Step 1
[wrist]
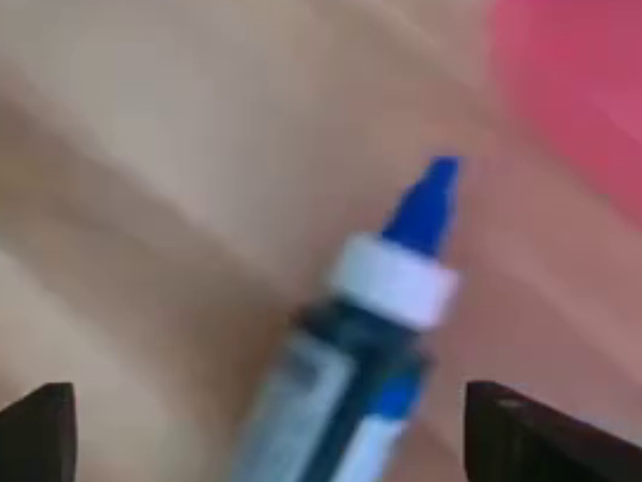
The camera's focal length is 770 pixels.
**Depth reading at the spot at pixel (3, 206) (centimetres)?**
21.0

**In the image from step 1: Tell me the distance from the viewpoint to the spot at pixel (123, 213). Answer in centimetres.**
20.9

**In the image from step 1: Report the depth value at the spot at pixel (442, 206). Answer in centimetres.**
19.2

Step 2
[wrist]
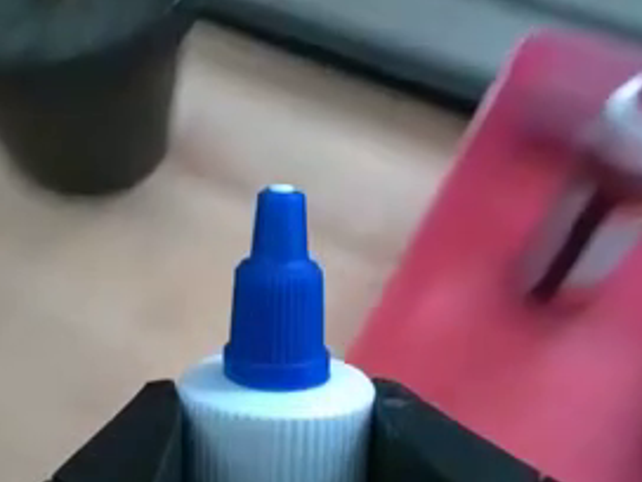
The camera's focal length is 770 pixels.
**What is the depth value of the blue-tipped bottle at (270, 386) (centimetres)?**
9.5

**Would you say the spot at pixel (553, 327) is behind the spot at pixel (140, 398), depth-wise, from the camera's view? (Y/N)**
Y

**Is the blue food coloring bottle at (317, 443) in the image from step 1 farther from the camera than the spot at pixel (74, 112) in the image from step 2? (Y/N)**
N

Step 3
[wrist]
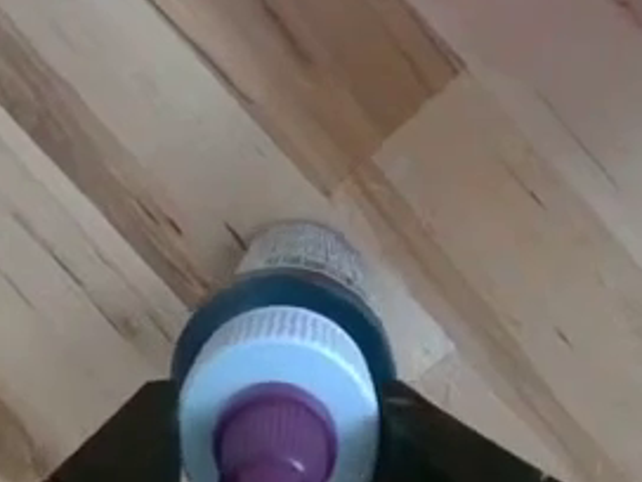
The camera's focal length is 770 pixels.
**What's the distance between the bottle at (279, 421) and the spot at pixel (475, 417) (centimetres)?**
11.8

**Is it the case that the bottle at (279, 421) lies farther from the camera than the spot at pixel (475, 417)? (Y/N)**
N

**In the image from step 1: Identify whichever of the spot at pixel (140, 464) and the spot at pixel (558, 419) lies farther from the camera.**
spot at pixel (140, 464)

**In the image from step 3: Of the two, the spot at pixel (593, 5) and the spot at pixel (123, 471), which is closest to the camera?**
spot at pixel (123, 471)

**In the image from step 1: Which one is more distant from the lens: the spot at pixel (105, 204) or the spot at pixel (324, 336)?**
spot at pixel (105, 204)

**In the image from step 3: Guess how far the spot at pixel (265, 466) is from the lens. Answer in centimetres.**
8.6

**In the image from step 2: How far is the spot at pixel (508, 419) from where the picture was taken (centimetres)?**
29.8

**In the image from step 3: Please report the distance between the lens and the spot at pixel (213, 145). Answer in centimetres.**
18.7

